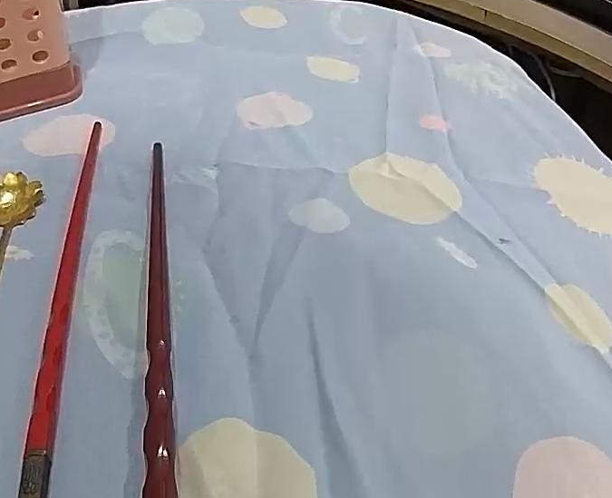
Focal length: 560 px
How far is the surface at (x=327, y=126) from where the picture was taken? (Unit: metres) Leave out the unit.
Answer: 0.296
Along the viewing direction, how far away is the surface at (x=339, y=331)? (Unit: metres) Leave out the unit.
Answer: 0.185
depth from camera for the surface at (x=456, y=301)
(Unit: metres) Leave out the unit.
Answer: 0.200
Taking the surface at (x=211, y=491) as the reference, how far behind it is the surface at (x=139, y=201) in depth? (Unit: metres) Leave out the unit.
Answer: 0.096
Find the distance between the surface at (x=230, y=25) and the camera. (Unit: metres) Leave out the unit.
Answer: 0.398
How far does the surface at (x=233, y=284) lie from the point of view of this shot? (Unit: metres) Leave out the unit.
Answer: 0.197
